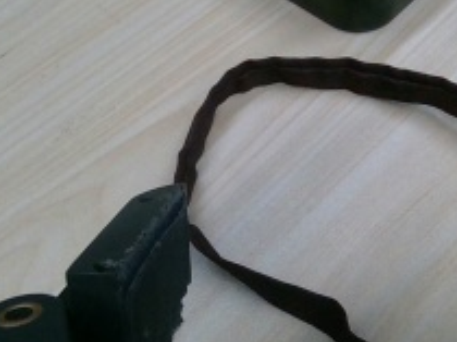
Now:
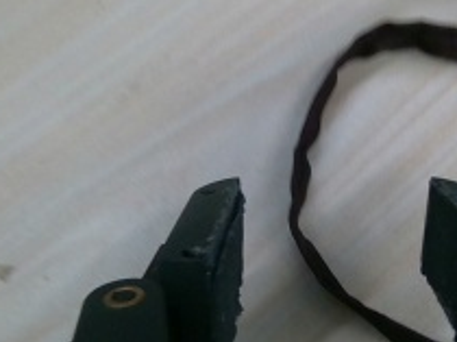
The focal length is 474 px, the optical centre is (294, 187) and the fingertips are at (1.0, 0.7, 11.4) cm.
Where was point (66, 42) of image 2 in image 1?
[15, 105]
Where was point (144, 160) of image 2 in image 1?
[71, 183]
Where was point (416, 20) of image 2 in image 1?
[269, 57]
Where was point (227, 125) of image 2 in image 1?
[135, 150]
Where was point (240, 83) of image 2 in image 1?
[146, 119]
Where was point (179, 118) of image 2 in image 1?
[99, 150]
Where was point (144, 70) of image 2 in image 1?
[74, 118]
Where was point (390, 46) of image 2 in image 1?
[261, 83]
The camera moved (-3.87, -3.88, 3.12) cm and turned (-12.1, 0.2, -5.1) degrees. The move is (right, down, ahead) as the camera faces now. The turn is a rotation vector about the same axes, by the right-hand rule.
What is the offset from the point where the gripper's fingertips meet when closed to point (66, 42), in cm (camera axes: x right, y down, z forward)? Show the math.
Same point in image 1: (15, 105)
Lens distortion: small
With the camera's turn undone = (15, 105) rotated by (12.1, -0.2, 5.1) degrees = (7, -31)
Parallax in y = -31 − 42 = -73 px
Pixels from centre = -31 − 187 = -218 px
Depth = (focal length × move down − pixels from centre × move ahead) / parallax = (474 × (-3.88) − (-218) × 3.12) / (-73) = (-1839.12 − (-680.16)) / (-73) = -1158.96 / (-73) = 15.9 cm
Right of the camera = (x − centre x) × depth / focal length = (66 − 294) × 15.9 / 474 = -7.6 cm
Down from the camera = (y − centre y) × depth / focal length = (42 − 187) × 15.9 / 474 = -4.9 cm
Offset = (right, down, depth) − fingertips = (-7.6, -4.9, 15.9) − (1.0, 0.7, 11.4) = (-8.6, -5.6, 4.5) cm
Is that point where the fingertips would close? no
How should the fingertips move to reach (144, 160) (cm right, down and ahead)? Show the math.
Same point in image 1: (71, 183)
Lens distortion: small
With the camera's turn undone = (71, 183) rotated by (12.1, -0.2, 5.1) degrees = (68, 60)
Parallax in y = 60 − 160 = -100 px
Pixels from centre = 60 − 187 = -127 px
Depth = (focal length × move down − pixels from centre × move ahead) / parallax = (474 × (-3.88) − (-127) × 3.12) / (-100) = (-1839.12 − (-396.24)) / (-100) = -1442.88 / (-100) = 14.4 cm
Right of the camera = (x − centre x) × depth / focal length = (144 − 294) × 14.4 / 474 = -4.6 cm
Down from the camera = (y − centre y) × depth / focal length = (160 − 187) × 14.4 / 474 = -0.8 cm
Offset = (right, down, depth) − fingertips = (-4.6, -0.8, 14.4) − (1.0, 0.7, 11.4) = (-5.6, -1.5, 3.0) cm
Is that point where the fingertips would close? no
